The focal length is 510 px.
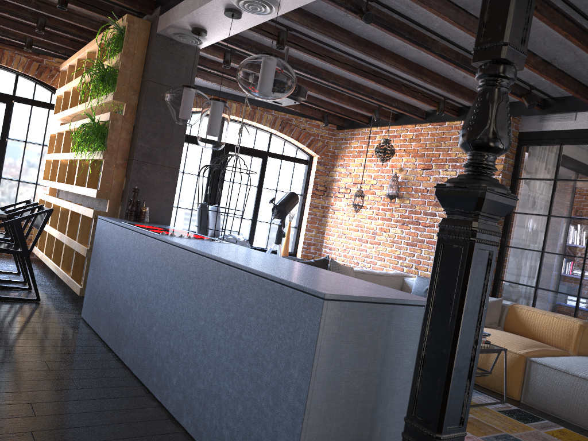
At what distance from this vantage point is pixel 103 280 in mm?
3752

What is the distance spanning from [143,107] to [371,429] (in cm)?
329

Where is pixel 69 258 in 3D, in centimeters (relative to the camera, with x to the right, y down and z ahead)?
(-222, 34, 503)

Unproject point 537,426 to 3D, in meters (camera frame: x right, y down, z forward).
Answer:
(1.59, 1.33, 3.34)

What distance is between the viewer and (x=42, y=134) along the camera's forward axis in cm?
4008

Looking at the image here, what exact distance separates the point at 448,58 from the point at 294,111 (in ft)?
11.9

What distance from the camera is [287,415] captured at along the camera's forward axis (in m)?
1.78

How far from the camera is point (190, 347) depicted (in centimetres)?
245

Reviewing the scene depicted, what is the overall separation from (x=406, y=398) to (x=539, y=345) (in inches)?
107

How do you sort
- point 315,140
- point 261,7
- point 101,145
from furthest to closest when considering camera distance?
point 315,140 → point 101,145 → point 261,7

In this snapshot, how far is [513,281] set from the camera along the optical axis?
5440 mm

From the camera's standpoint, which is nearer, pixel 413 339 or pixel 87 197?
pixel 413 339

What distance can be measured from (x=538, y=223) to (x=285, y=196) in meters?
3.15

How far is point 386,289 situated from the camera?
2.18m

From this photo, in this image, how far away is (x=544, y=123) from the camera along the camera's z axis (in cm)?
537

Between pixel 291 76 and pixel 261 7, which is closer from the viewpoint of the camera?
pixel 291 76

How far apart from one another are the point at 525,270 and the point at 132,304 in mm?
4066

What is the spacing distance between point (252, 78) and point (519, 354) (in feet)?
9.41

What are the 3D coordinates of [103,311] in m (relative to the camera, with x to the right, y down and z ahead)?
(-1.37, 0.63, 3.66)

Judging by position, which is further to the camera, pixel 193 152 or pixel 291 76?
pixel 193 152

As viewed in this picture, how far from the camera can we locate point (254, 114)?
7.48 m

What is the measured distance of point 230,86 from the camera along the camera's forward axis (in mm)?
6545

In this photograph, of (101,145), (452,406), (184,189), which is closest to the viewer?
(452,406)
